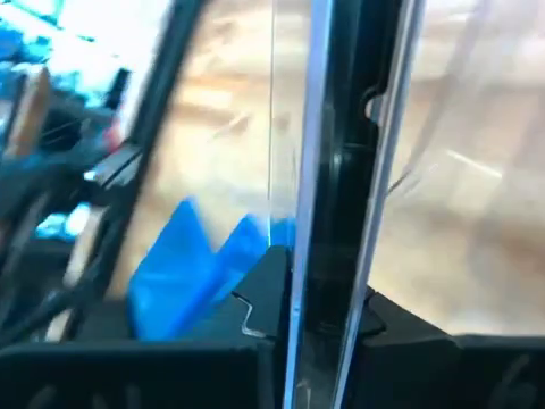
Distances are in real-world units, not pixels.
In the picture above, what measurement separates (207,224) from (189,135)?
5.86 inches

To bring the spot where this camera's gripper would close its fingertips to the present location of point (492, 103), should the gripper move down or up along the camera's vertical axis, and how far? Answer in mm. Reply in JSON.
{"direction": "up", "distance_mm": 91}

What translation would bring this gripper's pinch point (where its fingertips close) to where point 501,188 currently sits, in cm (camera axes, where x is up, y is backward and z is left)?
(3.0, -13.8, -14.4)

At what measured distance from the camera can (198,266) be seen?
43.9cm

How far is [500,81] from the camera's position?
266mm

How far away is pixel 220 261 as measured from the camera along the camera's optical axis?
42.3cm

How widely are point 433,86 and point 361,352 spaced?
0.950 feet

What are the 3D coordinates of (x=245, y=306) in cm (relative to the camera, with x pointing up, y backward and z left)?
(-1.9, -6.9, 0.5)

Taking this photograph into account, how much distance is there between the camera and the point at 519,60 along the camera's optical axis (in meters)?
0.260

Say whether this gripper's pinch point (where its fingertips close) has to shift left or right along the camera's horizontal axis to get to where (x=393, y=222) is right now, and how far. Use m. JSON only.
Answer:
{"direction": "right", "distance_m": 0.087}

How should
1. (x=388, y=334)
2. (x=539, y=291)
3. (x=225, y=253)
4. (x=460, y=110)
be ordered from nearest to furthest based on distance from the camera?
(x=388, y=334) < (x=539, y=291) < (x=460, y=110) < (x=225, y=253)

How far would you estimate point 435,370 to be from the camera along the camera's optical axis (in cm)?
4.1

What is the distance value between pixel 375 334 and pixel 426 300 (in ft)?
0.745

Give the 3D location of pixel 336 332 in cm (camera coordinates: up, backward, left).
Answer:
(-2.4, -7.1, -1.2)

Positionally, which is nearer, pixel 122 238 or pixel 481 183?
pixel 481 183

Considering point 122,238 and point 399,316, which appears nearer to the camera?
point 399,316

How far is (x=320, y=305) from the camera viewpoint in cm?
6.8

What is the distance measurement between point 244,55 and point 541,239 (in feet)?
1.283

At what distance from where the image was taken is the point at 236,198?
17.08 inches

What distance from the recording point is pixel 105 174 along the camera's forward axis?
1.871ft

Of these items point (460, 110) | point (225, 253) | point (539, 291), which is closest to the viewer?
point (539, 291)

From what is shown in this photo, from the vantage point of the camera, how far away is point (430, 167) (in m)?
0.284

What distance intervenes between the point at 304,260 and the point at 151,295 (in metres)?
0.475

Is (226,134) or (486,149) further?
(226,134)

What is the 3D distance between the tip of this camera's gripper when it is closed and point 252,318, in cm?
4.6

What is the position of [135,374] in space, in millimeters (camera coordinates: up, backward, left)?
(-16, -34, 13)

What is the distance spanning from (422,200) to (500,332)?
0.101m
